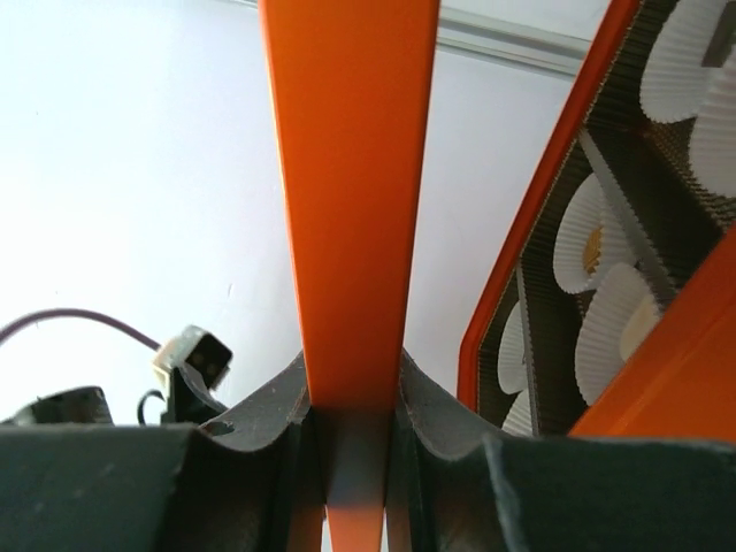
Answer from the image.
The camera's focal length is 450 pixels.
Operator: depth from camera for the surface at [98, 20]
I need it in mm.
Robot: 493 mm
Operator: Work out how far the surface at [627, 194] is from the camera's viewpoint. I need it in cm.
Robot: 21 cm
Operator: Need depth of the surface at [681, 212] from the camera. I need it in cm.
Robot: 19 cm
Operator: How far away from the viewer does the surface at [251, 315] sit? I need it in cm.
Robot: 50 cm
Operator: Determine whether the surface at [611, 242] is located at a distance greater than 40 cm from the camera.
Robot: no
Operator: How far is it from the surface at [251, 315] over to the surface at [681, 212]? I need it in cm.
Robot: 42 cm
